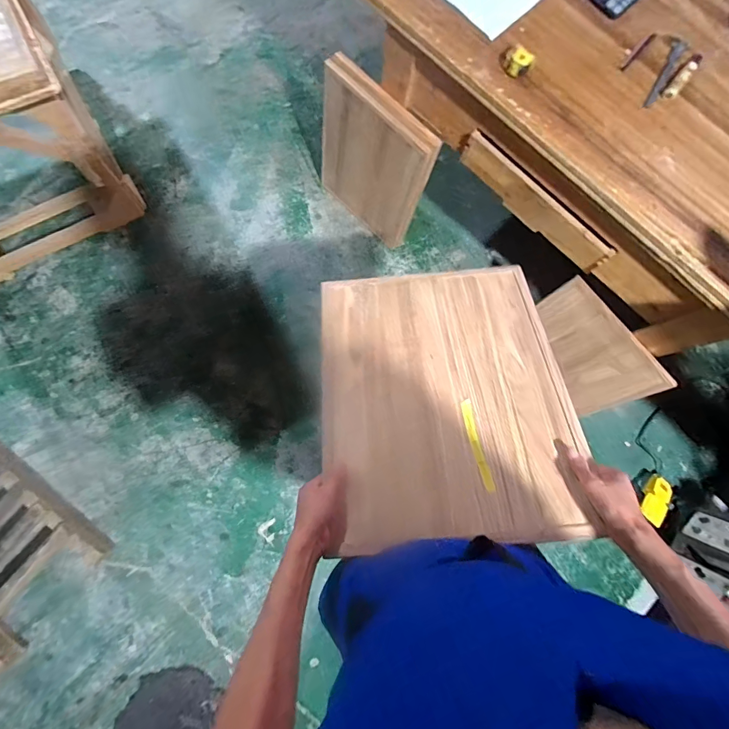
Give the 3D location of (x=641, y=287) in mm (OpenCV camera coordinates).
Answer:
(781, -216, 1051)

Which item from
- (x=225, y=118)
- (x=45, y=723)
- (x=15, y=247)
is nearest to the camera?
(x=45, y=723)

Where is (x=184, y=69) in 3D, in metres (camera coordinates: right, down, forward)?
(-0.850, -1.391, 1.760)

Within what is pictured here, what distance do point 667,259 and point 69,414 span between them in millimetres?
1944

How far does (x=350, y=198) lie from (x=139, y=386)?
113.3 centimetres

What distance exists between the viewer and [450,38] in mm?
946

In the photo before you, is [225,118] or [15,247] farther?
[225,118]

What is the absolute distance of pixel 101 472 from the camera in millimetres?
1375

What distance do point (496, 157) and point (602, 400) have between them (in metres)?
0.890

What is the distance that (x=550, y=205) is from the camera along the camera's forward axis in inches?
41.90

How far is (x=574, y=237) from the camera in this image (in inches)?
42.73

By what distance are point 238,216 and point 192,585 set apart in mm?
1463

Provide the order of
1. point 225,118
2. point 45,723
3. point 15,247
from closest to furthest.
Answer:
point 45,723, point 15,247, point 225,118

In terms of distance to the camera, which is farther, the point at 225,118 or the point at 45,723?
the point at 225,118

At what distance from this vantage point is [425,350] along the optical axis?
730 mm

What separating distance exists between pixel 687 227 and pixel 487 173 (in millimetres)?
533

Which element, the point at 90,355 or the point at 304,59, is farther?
the point at 304,59

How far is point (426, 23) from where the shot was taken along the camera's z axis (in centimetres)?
95.2

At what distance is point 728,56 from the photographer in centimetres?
101.2

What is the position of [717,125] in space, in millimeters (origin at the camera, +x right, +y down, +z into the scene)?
(924, -626, 978)

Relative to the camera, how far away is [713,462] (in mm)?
1810

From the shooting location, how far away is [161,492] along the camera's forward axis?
4.524 ft

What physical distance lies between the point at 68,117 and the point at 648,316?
179.5cm
